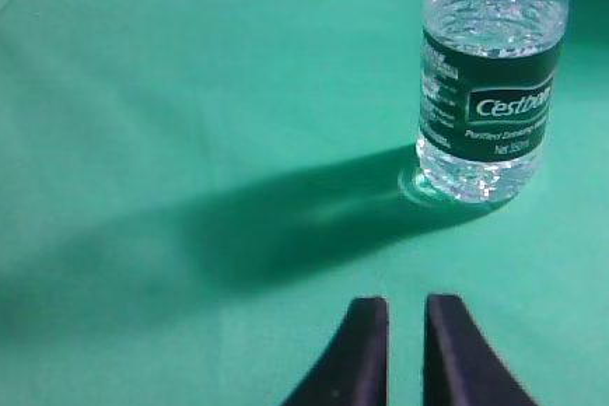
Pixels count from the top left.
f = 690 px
> Give me the fingertip distance to the green cloth at (184, 112). Tell me briefly.
I estimate 300 mm.
